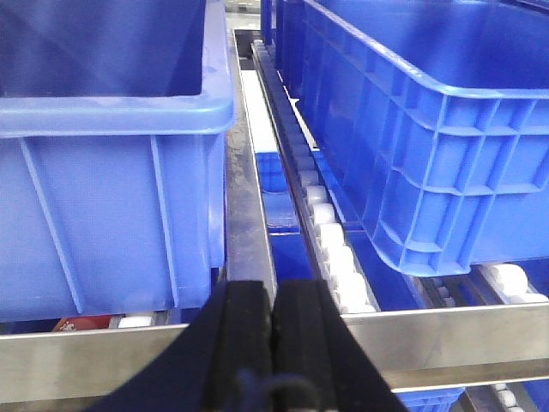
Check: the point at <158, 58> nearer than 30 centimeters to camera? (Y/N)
N
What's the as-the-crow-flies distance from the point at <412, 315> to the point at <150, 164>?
about 21.1 centimeters
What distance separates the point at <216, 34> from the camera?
about 32.4 centimeters
